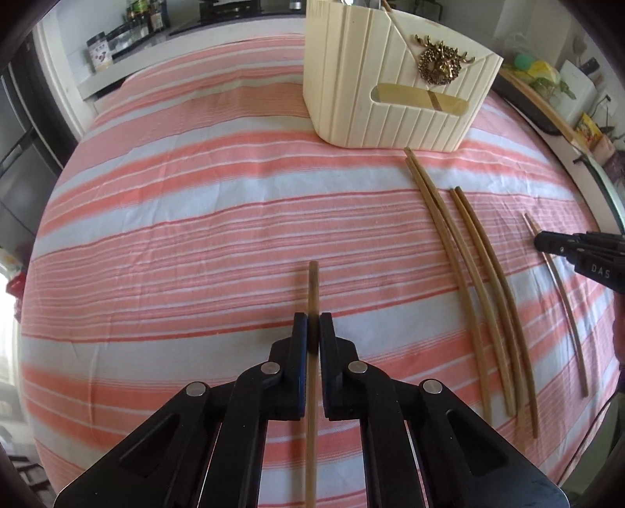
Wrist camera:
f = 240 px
is point column 206, row 333 closer than 5 centimetres to the camera
True or false? False.
Of the two, point column 124, row 149 and point column 212, row 320, which one is farther back? Point column 124, row 149.
What's the camera's distance to point column 505, row 258? 15.5 centimetres.
For point column 161, row 414 and point column 327, row 147, whose distance to the camera is larger? Point column 327, row 147.
From where this photo was taken, how far away is point column 262, row 403? 6.5 centimetres.
